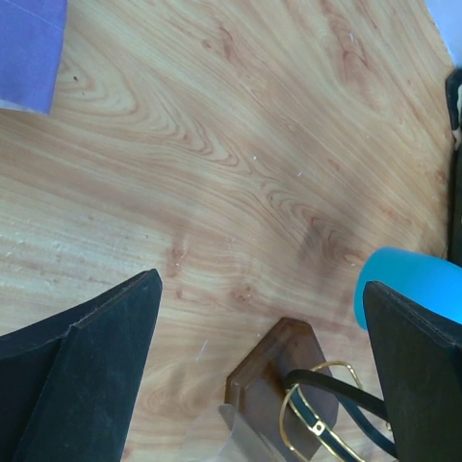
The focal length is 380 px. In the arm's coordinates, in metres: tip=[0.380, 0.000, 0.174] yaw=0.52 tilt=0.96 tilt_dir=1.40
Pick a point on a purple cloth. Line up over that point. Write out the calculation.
Purple cloth: at (3, 42)
Where the gripper would land: (108, 226)
Error right in the picture ≈ -0.059 m
Error up in the picture ≈ 0.103 m
Picture right, in the arm's axes = (cos(yaw), sin(yaw)) = (cos(0.52), sin(0.52)) = (0.868, 0.497)
Picture up, in the arm's axes = (-sin(yaw), cos(yaw)) = (-0.497, 0.868)
Move = error right · picture right + error up · picture up = -0.059 · (0.868, 0.497) + 0.103 · (-0.497, 0.868) = (-0.102, 0.060) m
Target = tip + move = (0.380, 0.000) + (-0.102, 0.060) = (0.278, 0.060) m
Distance to move = √((-0.102)² + 0.060²) = 0.118 m
Lined up to begin with (within 0.02 m)? 0.118 ≥ 0.02, so no
